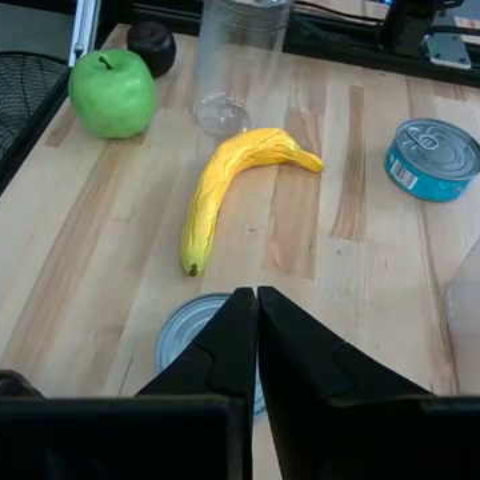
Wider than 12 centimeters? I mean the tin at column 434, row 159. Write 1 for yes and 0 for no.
0
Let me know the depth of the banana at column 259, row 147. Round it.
39 centimeters
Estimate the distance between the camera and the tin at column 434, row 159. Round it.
40 centimeters
